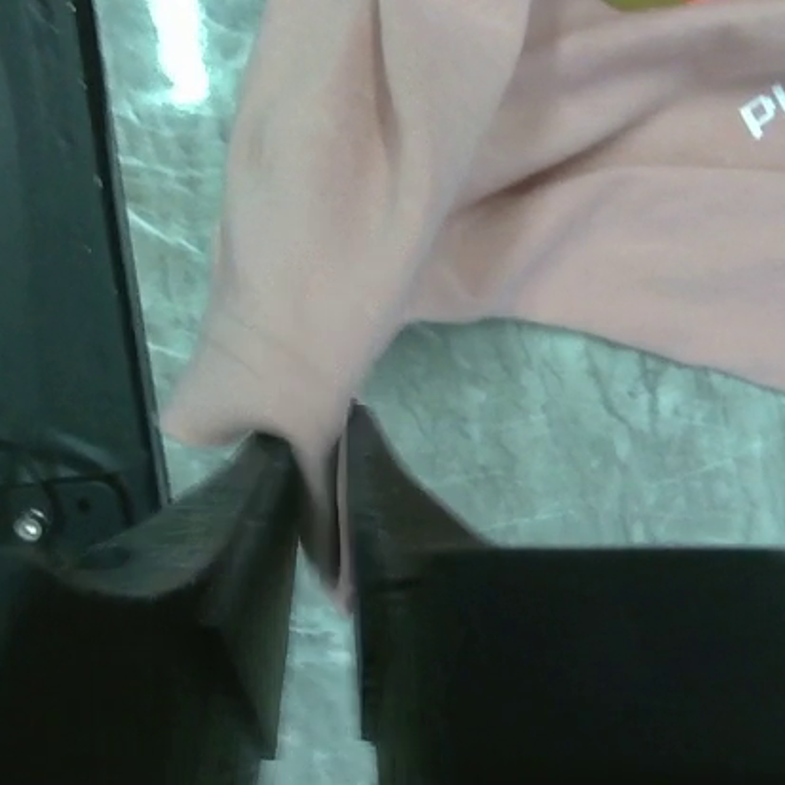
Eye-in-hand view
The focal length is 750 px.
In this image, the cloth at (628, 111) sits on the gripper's right.
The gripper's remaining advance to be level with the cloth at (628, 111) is 0.157 m.
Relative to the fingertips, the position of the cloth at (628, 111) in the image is higher.
